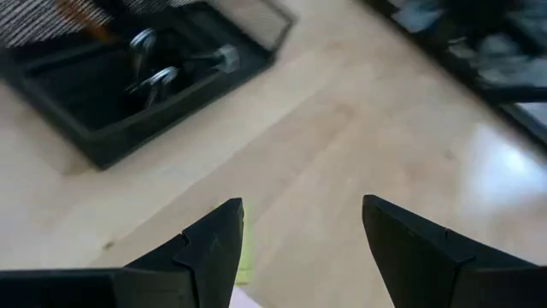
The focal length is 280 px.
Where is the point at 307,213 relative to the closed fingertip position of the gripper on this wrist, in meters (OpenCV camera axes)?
(0.014, 0.024, 0.100)

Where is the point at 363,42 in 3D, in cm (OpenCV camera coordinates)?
(13.2, -17.2, 41.4)

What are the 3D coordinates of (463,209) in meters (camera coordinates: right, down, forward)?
(0.201, 0.056, 0.292)

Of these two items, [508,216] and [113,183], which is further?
[508,216]

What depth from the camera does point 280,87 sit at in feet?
0.915

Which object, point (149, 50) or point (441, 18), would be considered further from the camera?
point (441, 18)

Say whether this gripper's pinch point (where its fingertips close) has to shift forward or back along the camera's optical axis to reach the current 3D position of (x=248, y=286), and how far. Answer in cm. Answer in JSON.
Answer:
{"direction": "forward", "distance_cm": 5.5}

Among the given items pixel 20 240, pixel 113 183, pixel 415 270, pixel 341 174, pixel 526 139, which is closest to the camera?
pixel 415 270

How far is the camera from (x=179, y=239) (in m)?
0.071

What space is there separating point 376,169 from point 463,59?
0.354 meters

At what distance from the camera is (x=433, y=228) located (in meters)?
0.075

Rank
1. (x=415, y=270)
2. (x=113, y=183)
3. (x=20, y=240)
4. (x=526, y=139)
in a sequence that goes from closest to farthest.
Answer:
(x=415, y=270), (x=20, y=240), (x=113, y=183), (x=526, y=139)

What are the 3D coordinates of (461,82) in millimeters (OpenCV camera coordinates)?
(324, -129, 477)

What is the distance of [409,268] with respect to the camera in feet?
0.245

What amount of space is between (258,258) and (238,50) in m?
0.199

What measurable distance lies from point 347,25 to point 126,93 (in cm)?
35.9

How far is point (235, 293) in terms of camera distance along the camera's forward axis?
6.21 inches

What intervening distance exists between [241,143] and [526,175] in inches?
16.73

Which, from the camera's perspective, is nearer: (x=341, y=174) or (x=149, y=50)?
(x=149, y=50)

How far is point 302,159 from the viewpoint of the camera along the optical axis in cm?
23.8

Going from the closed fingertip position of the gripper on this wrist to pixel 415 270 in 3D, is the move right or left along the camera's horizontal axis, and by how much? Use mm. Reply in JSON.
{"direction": "right", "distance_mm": 27}

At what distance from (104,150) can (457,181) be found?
34.7cm

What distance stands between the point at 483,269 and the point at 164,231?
153 millimetres

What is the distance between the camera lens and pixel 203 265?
64 mm

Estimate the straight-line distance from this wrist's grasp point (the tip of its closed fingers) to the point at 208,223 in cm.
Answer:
4.1

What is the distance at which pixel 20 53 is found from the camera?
0.548 feet

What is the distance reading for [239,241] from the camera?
0.096m
